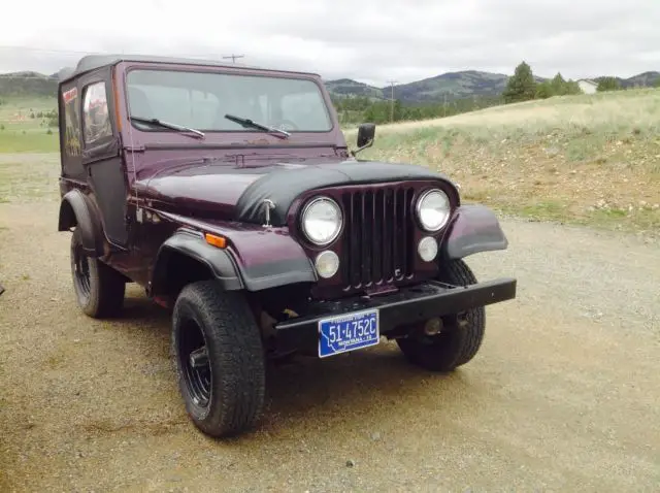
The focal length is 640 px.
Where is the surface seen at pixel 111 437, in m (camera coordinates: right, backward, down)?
(-1.08, -3.16, 0.95)

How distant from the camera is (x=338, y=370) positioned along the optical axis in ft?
13.2

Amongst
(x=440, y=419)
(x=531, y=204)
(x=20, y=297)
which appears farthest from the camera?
(x=531, y=204)

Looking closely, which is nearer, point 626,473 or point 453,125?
point 626,473

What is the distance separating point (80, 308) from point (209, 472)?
9.67ft

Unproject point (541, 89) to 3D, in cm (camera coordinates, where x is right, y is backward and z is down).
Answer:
(2109, -6366, -1565)

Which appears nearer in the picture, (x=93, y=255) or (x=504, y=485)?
(x=504, y=485)

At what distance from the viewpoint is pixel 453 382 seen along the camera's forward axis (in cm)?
383

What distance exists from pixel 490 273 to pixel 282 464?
13.9ft

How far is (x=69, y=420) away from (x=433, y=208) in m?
2.19

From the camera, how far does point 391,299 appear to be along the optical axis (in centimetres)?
311

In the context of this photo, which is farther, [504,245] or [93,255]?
[93,255]

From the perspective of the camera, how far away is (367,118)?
66.2m

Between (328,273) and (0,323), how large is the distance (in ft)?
10.8

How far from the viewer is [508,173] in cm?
1544

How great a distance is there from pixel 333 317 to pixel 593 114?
18.9 m

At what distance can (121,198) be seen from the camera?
4.09 metres

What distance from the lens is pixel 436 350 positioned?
388cm

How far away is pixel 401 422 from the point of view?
131 inches

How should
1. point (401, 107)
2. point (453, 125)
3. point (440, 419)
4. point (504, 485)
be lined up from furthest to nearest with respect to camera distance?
point (401, 107) > point (453, 125) > point (440, 419) > point (504, 485)

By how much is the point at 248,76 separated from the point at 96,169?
1.24m

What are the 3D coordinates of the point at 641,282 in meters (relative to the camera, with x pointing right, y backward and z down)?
(3.04, -6.24, 0.35)

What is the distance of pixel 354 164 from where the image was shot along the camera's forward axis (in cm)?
331
